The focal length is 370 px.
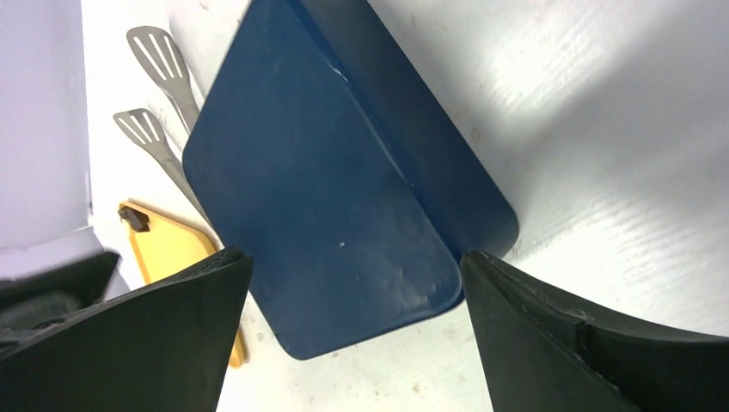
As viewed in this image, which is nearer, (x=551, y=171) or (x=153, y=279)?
(x=551, y=171)

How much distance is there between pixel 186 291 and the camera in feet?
0.311

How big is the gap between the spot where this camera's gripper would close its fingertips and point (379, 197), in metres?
0.032

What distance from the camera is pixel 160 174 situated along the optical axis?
19.78 inches

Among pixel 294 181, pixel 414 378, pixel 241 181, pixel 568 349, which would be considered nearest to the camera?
pixel 568 349

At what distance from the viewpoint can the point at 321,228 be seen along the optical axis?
20.4cm

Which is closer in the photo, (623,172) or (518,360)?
(518,360)

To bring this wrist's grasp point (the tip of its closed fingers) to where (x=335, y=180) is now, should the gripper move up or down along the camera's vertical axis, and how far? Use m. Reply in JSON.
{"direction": "up", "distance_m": 0.031}

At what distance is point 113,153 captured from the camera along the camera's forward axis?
601 millimetres

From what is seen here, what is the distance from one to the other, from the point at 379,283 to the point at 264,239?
9.6 centimetres

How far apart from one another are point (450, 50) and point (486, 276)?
0.126 m

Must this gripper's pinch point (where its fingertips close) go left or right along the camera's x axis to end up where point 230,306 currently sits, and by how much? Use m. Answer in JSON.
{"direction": "left", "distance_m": 0.041}

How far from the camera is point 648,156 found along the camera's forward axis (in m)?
0.154

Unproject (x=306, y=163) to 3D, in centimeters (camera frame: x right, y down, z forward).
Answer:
(-2.9, -2.2, 19.6)

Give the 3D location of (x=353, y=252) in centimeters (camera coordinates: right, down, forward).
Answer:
(-0.4, 2.4, 19.3)

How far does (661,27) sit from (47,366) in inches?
7.91

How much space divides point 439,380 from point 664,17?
0.846 ft

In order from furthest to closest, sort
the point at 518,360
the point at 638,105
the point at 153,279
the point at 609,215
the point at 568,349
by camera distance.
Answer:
the point at 153,279
the point at 609,215
the point at 638,105
the point at 518,360
the point at 568,349

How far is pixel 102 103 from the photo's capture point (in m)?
0.552

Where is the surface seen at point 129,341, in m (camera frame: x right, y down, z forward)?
(-0.045, 0.026, 0.071)

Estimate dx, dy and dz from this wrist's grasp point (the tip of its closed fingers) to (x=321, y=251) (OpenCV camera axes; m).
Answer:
(-0.019, 0.007, 0.060)

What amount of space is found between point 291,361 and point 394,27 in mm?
381

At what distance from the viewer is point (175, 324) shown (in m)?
0.089

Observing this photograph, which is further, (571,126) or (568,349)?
(571,126)

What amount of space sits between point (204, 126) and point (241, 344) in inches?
14.65

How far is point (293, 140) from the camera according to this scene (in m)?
0.198

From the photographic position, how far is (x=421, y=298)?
0.171 metres
